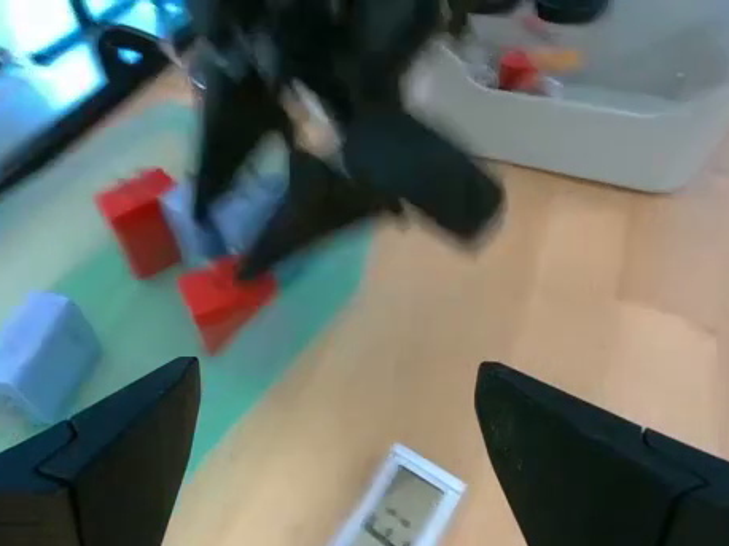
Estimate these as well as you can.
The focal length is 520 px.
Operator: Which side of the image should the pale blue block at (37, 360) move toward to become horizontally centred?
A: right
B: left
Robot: A
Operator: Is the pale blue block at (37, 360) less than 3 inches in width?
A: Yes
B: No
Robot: A
